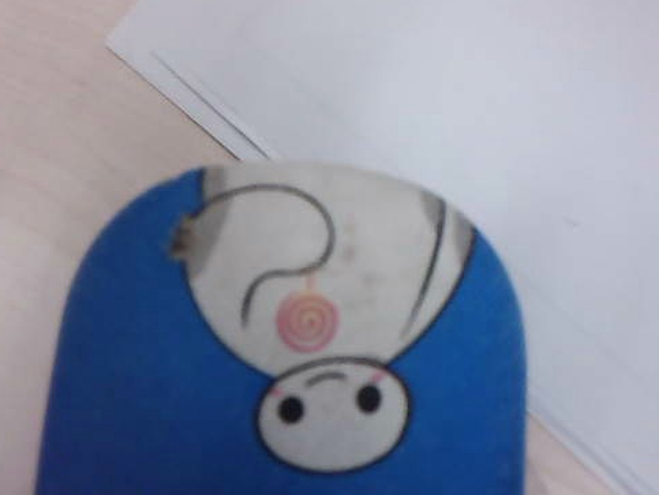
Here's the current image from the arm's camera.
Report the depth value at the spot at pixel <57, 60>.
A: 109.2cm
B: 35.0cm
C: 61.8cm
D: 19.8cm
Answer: D
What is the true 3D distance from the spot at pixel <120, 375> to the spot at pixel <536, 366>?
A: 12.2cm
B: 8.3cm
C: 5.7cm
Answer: A
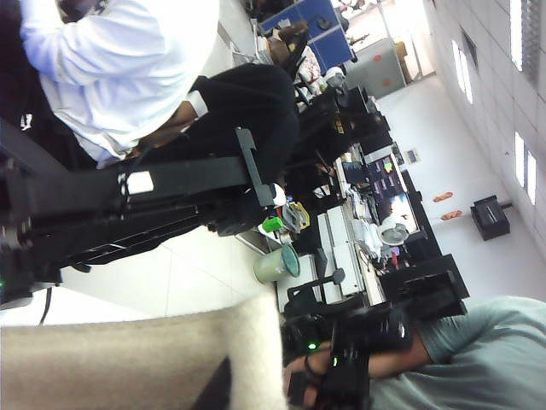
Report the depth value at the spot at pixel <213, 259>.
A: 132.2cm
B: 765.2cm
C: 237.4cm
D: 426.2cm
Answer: C
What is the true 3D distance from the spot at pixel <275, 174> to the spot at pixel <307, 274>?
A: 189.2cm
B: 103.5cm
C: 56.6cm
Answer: A
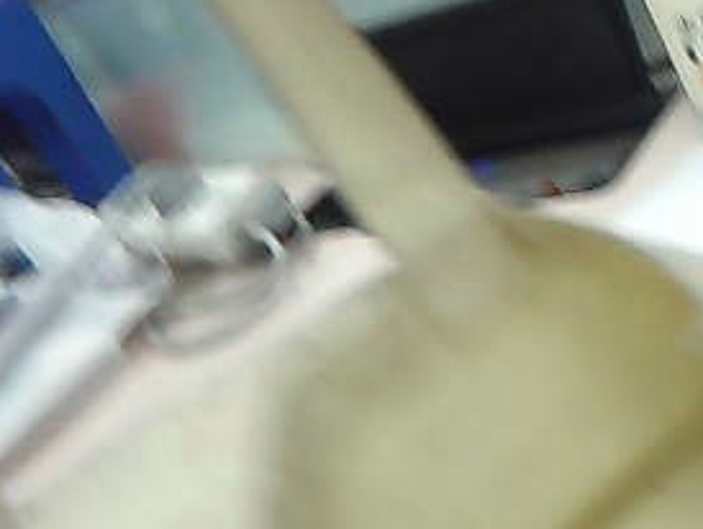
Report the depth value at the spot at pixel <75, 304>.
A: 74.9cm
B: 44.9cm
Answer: A
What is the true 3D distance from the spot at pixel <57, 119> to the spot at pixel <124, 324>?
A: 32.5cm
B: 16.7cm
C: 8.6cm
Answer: A
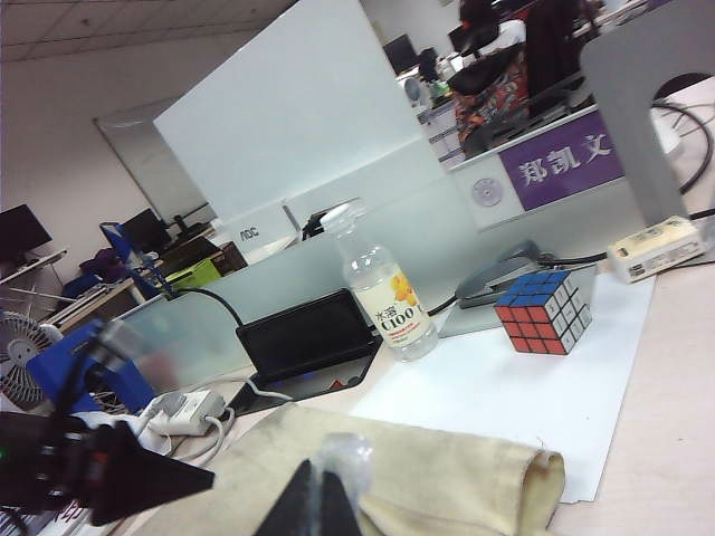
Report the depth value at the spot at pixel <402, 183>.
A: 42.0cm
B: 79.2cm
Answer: B
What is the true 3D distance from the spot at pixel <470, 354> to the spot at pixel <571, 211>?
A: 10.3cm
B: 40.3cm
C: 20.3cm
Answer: C
